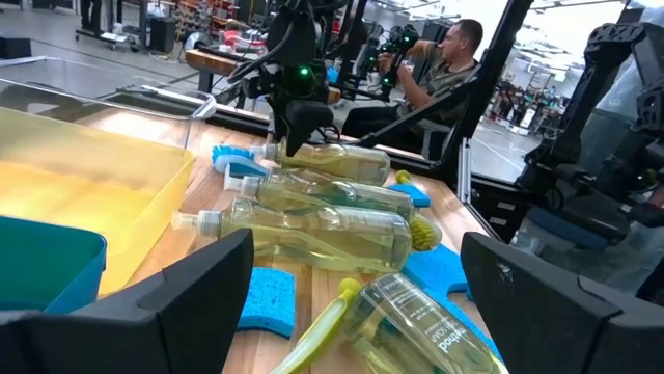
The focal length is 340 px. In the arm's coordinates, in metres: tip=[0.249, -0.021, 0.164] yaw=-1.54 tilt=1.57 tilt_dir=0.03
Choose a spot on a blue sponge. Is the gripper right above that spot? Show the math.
Blue sponge: pixel (268, 312)
Spot straight below the gripper: below the picture
Gap right in the picture ≈ -0.029 m
Gap up in the picture ≈ 0.145 m
Picture right, in the arm's axes = (cos(yaw), sin(yaw)) = (cos(-1.54), sin(-1.54)) = (0.031, -1.000)
Picture up, in the arm's axes = (-sin(yaw), cos(yaw)) = (1.000, 0.031)
Move = gap right · picture right + gap up · picture up = -0.029 · (0.031, -1.000) + 0.145 · (1.000, 0.031) = (0.144, 0.033) m
Target = tip + move = (0.249, -0.021) + (0.144, 0.033) = (0.393, 0.012) m
Distance to move = √(0.144² + 0.033²) = 0.148 m
Lined up (within 0.02 m)? 0.148 ≥ 0.02, so no
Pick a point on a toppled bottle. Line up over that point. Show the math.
Toppled bottle: pixel (294, 188)
Spot straight below the gripper: below the picture
Gap right in the picture ≈ -0.037 m
Gap up in the picture ≈ 0.317 m
Picture right, in the arm's axes = (cos(yaw), sin(yaw)) = (cos(-1.54), sin(-1.54)) = (0.031, -1.000)
Picture up, in the arm's axes = (-sin(yaw), cos(yaw)) = (1.000, 0.031)
Move = gap right · picture right + gap up · picture up = -0.037 · (0.031, -1.000) + 0.317 · (1.000, 0.031) = (0.316, 0.047) m
Target = tip + move = (0.249, -0.021) + (0.316, 0.047) = (0.565, 0.026) m
Distance to move = √(0.316² + 0.047²) = 0.319 m
Lined up to begin with (within 0.02 m)? 0.319 ≥ 0.02, so no
